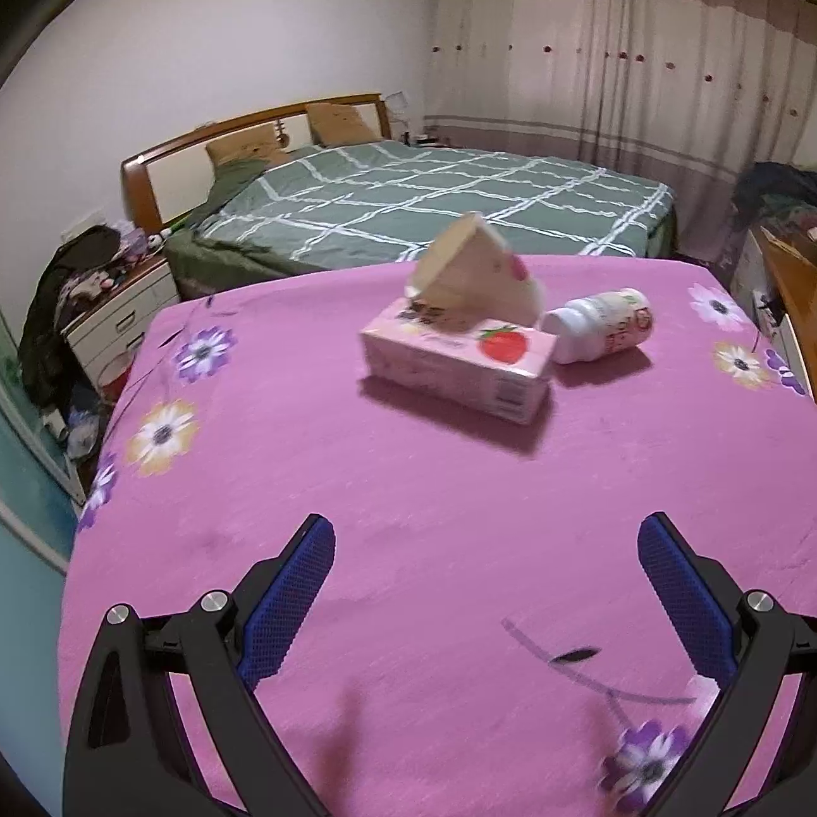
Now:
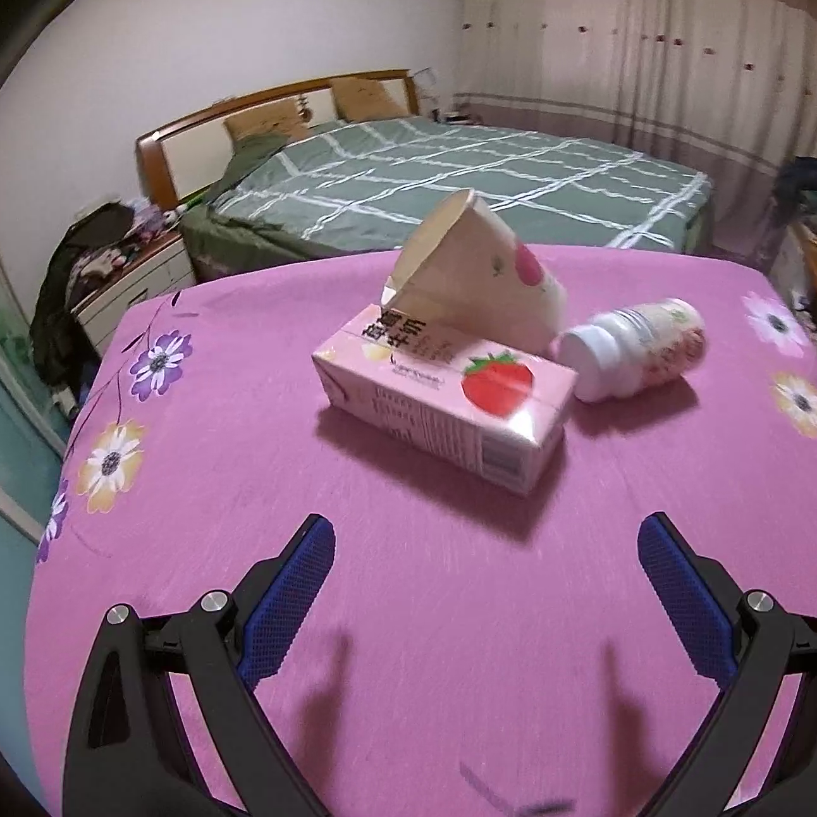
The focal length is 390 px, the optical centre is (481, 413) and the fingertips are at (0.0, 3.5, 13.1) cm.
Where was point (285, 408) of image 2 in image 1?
[329, 381]
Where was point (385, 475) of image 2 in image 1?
[418, 418]
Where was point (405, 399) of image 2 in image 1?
[438, 357]
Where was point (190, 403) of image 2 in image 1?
[239, 382]
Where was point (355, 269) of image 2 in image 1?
[371, 276]
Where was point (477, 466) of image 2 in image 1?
[490, 403]
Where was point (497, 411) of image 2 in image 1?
[505, 360]
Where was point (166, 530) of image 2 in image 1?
[233, 478]
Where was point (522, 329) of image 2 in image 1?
[515, 312]
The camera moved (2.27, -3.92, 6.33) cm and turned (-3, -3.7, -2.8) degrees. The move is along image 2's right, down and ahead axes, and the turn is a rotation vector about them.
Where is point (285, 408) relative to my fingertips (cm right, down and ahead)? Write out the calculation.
In image 1: (329, 381)
Lens distortion: too large to triangulate
Depth ≈ 19.9 cm
Right of the camera ≈ -11.0 cm
Down from the camera ≈ -0.3 cm
From the fingertips = (right, down, depth) - fingertips = (-11.0, -0.3, 19.9) - (0.0, 3.5, 13.1) = (-11.0, -3.8, 6.8) cm
Between the fingers? no
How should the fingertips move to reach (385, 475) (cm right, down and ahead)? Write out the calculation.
In image 1: (418, 418)
Lens distortion: small
With the camera's turn undone = (418, 418) rotated by (3, 3.7, 2.8) degrees = (444, 395)
Disparity in y = 395 - 475 = -80 px
Pixels from centre = 395 - 413 = -18 px
Depth = (focal length · move down - pixels from centre · move ahead) / disparity = (390 · (-3.92) - (-18) · 6.33) / (-80) = (-1528.8 - (-113.94)) / (-80) = -1414.86 / (-80) = 17.7 cm
Right of the camera = (x - centre x) · depth / focal length = (385 - 481) · 17.7 / 390 = -4.4 cm
Down from the camera = (y - centre y) · depth / focal length = (475 - 413) · 17.7 / 390 = 2.8 cm
From the fingertips = (right, down, depth) - fingertips = (-4.4, 2.8, 17.7) - (0.0, 3.5, 13.1) = (-4.4, -0.7, 4.6) cm
Between the fingers? no
